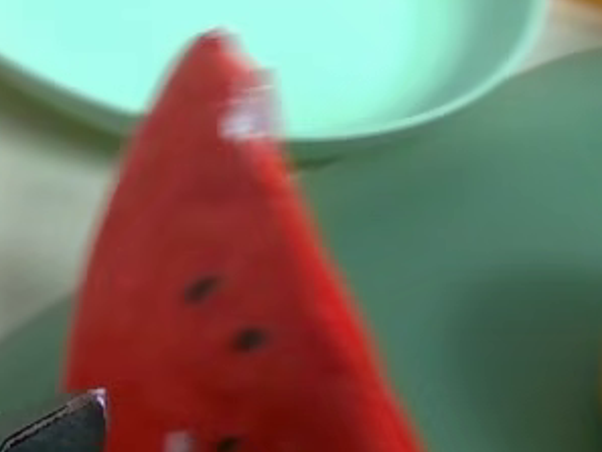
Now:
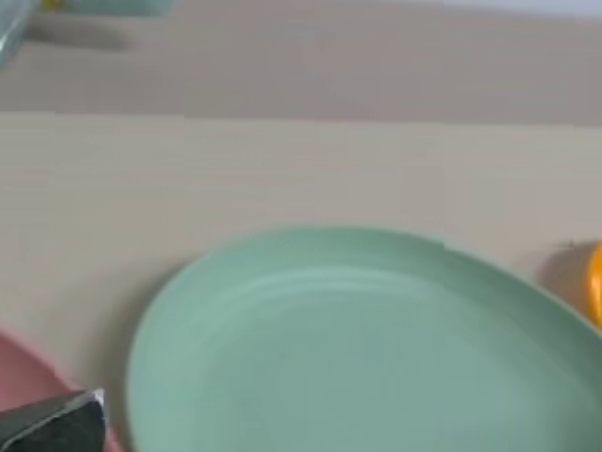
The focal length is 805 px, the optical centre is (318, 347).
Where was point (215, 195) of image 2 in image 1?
out of view
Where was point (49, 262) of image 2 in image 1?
out of view
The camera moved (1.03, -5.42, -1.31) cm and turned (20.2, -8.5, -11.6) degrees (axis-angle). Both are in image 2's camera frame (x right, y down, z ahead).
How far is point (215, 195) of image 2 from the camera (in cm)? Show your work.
Match in image 1: out of view, so can't triangulate
Estimated depth ~ 38.1 cm
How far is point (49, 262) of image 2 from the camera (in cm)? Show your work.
Match in image 1: out of view, so can't triangulate
Estimated depth ~ 31.4 cm
